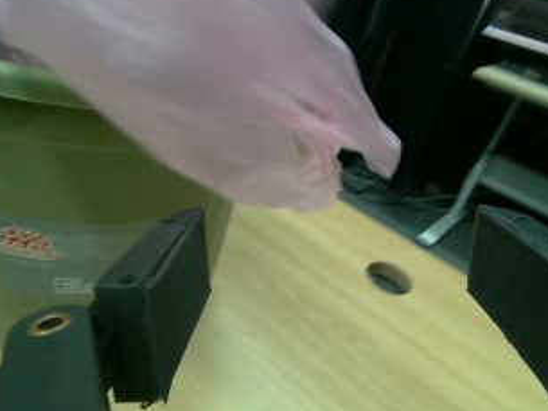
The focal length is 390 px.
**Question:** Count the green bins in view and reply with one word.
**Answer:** One

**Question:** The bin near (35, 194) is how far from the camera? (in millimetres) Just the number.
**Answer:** 172

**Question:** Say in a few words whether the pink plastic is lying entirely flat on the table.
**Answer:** No, it isn't.

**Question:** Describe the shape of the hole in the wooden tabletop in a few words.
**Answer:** Round

